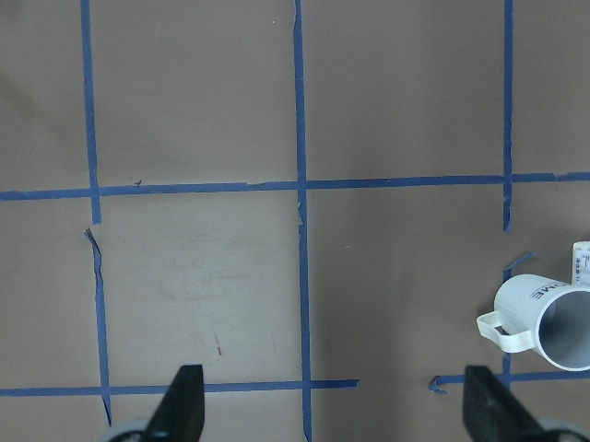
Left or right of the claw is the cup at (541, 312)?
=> right
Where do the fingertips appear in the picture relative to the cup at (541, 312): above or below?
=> below
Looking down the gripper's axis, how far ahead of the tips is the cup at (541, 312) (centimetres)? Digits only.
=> 25.1
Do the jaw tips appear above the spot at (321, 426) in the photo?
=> yes
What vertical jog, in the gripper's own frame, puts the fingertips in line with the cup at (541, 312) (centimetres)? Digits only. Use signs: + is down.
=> 5.8
